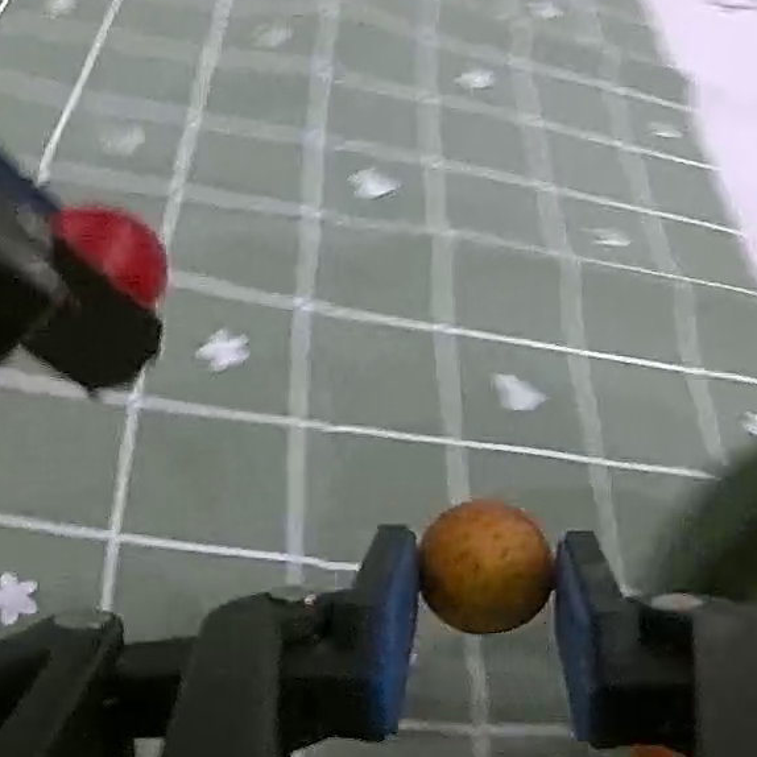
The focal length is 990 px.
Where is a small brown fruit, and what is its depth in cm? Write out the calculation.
Location: (485, 566)
Edges: (486, 499), (486, 635)
Size in the image = 635 - 499 = 136 px
Actual size ~ 2.0 cm
Depth = focal length * actual size / size in the image = 990 * 2.0 / 136 = 14.6 cm
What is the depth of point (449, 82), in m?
0.449
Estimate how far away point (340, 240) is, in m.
0.354
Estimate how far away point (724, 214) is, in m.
0.454
